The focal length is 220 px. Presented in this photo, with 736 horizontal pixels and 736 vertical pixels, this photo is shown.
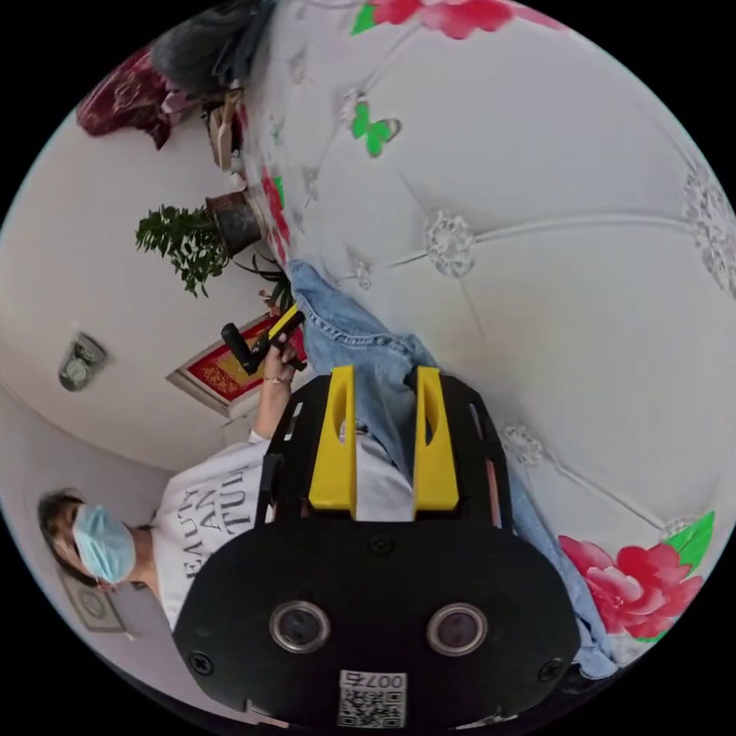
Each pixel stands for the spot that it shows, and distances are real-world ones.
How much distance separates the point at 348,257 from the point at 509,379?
0.19 metres

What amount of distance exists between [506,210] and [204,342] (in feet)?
5.81

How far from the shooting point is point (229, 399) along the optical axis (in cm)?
223.6

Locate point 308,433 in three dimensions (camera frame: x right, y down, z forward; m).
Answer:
(-0.023, 0.025, 0.081)

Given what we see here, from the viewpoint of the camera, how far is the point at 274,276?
3.805ft

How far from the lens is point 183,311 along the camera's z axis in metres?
1.08

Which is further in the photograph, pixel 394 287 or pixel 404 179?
pixel 394 287

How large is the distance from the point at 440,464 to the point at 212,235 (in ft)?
3.26

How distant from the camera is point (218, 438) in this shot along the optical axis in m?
2.28

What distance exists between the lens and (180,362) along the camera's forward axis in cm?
132.7

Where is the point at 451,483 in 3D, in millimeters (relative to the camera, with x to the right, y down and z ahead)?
(26, 36, 61)

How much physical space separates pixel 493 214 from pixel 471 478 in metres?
0.10

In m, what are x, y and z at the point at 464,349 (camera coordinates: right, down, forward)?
(0.058, -0.011, 0.126)

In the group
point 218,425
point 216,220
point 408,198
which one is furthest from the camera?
point 218,425

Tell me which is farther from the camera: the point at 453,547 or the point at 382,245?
the point at 382,245

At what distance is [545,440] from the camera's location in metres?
0.09

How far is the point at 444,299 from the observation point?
4.81 inches

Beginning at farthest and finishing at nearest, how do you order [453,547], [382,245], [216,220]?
[216,220] → [382,245] → [453,547]

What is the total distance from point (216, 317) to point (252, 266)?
17.65 inches

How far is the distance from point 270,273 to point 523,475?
4.444 ft

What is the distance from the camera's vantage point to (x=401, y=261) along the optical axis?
14.0cm

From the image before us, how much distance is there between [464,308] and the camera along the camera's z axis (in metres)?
0.11

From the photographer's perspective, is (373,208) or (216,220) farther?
(216,220)
